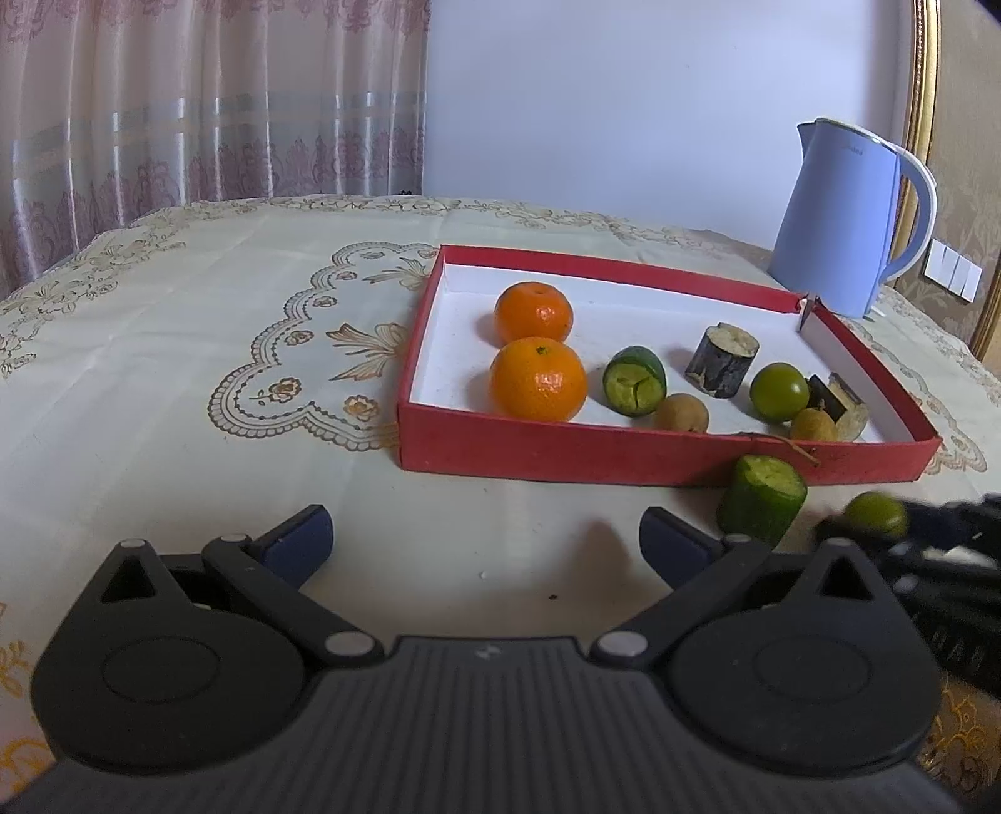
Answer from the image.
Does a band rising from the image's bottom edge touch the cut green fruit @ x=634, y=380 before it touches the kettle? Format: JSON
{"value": "yes"}

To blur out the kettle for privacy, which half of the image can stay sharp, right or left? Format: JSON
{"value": "left"}

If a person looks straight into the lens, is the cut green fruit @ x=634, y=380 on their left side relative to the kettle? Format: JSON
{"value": "no"}

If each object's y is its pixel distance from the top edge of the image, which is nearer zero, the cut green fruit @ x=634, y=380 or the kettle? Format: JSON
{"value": "the kettle"}

